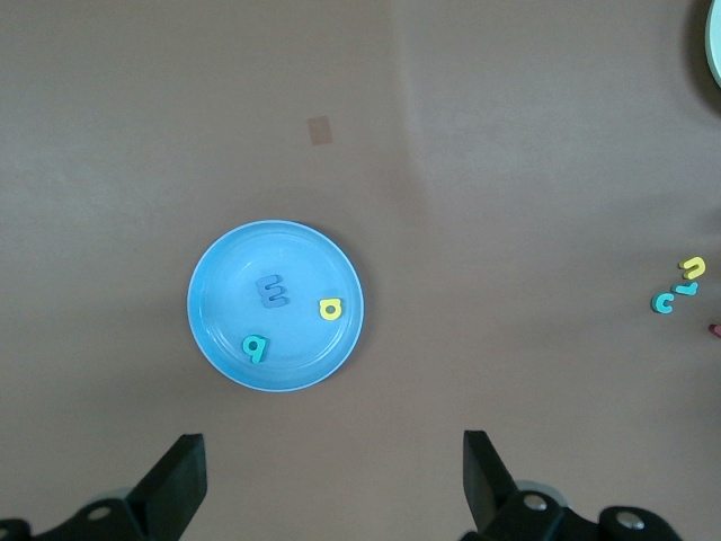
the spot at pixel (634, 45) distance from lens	48.8 cm.
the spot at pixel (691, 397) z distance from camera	54.9 cm.
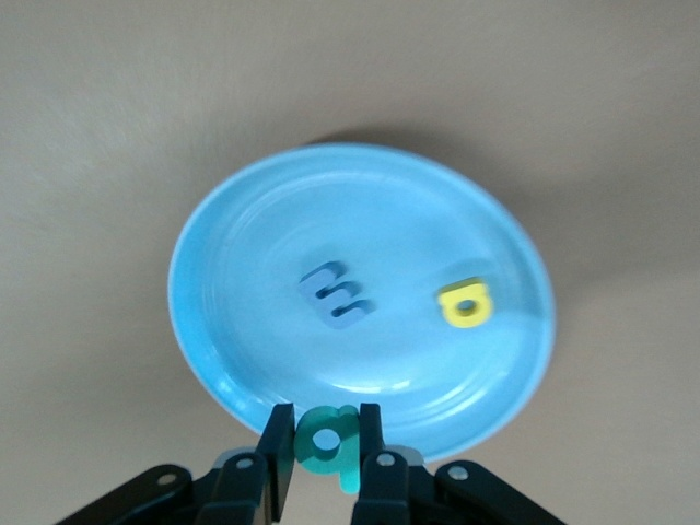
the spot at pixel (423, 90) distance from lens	18.3 cm.
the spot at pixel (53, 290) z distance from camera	26.9 cm.
